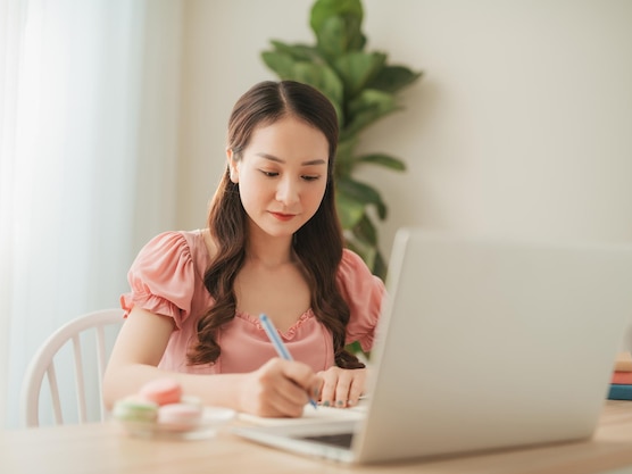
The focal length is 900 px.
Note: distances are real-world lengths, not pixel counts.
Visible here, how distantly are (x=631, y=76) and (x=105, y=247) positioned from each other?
69.1 inches

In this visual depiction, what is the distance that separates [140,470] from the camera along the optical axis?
792mm

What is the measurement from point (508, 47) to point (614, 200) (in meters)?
0.62

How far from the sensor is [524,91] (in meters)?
2.91

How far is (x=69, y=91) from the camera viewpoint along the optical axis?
9.30 ft

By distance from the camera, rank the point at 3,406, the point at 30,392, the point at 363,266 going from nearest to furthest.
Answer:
the point at 30,392 → the point at 363,266 → the point at 3,406

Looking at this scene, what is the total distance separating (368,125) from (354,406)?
6.56 feet

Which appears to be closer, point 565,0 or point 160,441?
point 160,441

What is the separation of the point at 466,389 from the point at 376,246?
2275 millimetres

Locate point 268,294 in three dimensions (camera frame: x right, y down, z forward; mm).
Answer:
(-86, 106, 1658)

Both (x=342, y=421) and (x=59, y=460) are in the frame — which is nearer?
(x=59, y=460)

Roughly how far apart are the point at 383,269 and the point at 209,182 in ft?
2.76

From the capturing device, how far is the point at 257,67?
3461 mm

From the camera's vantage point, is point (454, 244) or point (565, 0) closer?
point (454, 244)

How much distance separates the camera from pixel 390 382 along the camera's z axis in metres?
0.81

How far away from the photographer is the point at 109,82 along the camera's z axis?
9.87ft

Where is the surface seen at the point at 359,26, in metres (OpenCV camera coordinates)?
(0.15, -0.73, 3.12)

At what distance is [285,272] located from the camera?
1711 mm

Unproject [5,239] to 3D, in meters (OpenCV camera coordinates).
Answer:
(-0.90, 0.01, 2.62)

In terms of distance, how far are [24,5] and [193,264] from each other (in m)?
1.41

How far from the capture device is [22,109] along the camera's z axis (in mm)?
2664

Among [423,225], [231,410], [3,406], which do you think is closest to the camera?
[231,410]

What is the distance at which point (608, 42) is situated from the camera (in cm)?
276
